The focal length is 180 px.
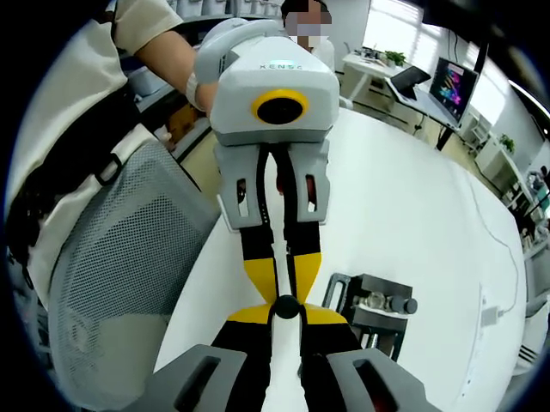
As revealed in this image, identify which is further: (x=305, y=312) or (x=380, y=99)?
(x=380, y=99)

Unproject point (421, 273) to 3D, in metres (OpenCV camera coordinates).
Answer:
(0.231, 0.094, 0.231)

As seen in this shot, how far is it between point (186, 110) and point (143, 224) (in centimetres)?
155.5

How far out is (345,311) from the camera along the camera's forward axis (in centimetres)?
19.5

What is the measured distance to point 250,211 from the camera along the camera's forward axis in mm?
122

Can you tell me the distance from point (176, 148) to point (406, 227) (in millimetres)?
1600

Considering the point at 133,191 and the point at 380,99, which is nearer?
the point at 133,191

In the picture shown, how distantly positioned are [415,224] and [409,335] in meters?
0.199

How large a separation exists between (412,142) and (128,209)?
0.680 meters

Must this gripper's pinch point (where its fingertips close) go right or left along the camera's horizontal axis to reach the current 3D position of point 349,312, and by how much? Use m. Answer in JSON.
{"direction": "right", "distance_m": 0.073}

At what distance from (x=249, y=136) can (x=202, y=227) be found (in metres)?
0.204

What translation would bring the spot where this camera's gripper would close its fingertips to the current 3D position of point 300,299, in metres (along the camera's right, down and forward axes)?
(0.009, 0.000, 0.001)

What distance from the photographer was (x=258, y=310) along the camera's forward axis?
9.1 centimetres

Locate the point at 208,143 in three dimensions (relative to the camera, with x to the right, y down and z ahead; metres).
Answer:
(-0.721, -0.710, 1.545)

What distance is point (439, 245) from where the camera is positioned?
0.258 meters

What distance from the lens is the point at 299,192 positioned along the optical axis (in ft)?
0.414

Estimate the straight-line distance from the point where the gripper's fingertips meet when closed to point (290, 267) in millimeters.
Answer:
26

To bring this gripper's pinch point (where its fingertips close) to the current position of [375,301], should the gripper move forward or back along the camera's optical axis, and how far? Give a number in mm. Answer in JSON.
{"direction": "forward", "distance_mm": 45}

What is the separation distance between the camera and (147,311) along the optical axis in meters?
0.192

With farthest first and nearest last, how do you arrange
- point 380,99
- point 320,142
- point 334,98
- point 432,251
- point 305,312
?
point 380,99 > point 432,251 > point 320,142 > point 305,312 > point 334,98

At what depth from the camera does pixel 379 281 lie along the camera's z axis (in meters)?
0.187

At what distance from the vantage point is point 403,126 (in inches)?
77.18

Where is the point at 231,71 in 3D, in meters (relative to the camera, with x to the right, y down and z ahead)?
(-0.023, -0.064, 0.058)

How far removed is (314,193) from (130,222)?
0.223m

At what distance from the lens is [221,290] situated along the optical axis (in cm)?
21.7

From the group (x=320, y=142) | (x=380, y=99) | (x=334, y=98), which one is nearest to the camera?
(x=334, y=98)
